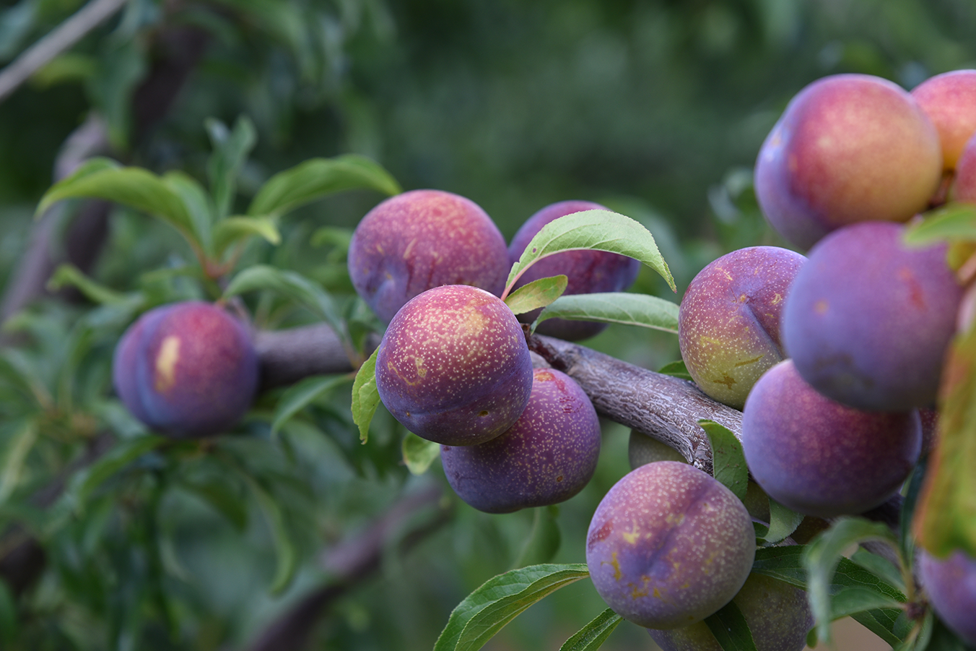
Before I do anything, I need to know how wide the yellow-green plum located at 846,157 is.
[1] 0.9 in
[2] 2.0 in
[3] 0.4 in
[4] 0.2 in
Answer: [2] 2.0 in
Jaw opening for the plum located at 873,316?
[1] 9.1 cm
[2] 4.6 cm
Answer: [2] 4.6 cm
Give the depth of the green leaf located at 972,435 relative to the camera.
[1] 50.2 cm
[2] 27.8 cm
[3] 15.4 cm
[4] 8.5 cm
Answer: [2] 27.8 cm
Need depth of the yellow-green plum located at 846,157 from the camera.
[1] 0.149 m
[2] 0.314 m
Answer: [2] 0.314 m
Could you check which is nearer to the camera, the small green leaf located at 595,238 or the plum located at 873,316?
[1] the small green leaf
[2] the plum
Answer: [2] the plum
